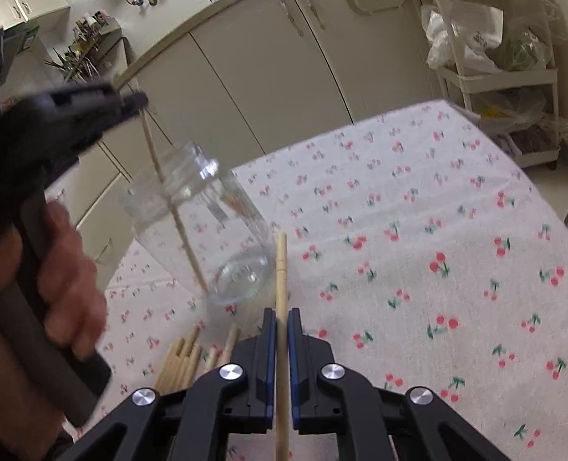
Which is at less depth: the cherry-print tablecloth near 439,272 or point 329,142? the cherry-print tablecloth near 439,272
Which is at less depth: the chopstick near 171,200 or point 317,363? point 317,363
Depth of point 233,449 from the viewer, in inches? 5.0 in
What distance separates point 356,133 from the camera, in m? 0.323 m
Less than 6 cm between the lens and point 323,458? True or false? false
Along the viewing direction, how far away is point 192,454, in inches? 1.6 in
